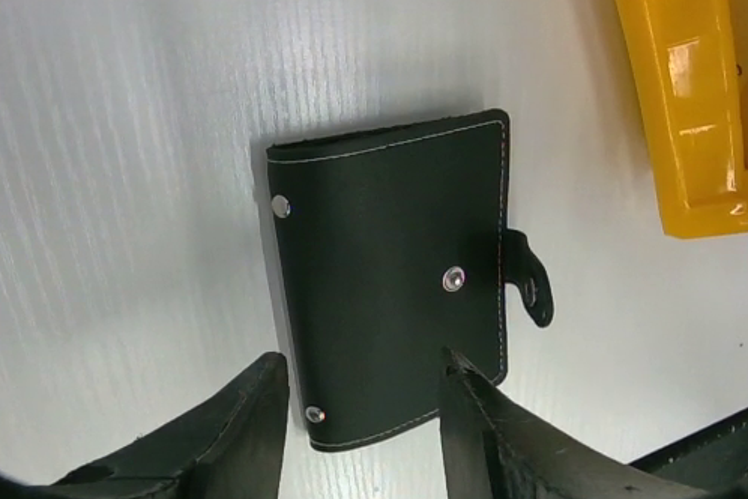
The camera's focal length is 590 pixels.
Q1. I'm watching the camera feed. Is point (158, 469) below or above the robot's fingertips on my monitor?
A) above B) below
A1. B

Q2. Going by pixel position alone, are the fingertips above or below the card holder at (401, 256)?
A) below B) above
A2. A

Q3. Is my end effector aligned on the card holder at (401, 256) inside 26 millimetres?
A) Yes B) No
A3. A

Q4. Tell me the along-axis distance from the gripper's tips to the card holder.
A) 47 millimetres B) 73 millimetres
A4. A

